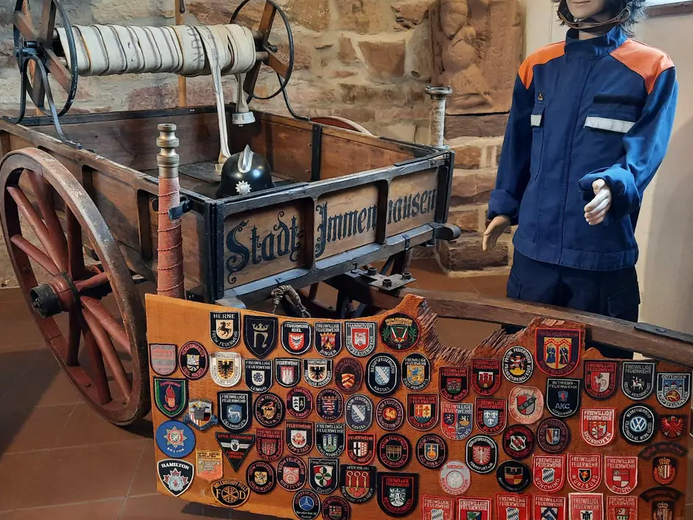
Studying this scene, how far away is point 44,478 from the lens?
6.47ft

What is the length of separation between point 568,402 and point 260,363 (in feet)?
2.34

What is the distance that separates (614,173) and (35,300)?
157cm

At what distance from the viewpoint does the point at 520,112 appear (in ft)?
6.25

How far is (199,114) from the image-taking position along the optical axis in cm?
270

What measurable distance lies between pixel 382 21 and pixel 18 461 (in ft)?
8.17

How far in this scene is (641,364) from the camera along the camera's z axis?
1.56 m

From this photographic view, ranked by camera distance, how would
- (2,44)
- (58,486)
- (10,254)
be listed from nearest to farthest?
(58,486) < (10,254) < (2,44)

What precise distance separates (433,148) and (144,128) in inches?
45.5

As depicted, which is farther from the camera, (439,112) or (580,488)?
(439,112)

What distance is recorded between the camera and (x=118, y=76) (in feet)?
10.7

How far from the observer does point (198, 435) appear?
5.61ft

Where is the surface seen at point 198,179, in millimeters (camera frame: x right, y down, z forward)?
(-493, -270, 2376)

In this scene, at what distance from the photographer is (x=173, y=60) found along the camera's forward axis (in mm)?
2297

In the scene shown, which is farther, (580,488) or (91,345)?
(91,345)

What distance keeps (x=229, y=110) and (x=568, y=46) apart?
1.38 metres

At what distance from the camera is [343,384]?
1.65 m

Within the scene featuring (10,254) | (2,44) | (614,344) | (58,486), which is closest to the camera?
(614,344)

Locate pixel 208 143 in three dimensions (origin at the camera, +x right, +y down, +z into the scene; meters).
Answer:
(-0.54, -0.46, 2.76)

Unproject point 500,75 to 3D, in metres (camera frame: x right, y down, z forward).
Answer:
(0.72, -0.85, 3.21)

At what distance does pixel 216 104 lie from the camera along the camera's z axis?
260 cm

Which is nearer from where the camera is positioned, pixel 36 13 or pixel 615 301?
pixel 615 301

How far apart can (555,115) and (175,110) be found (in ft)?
4.97
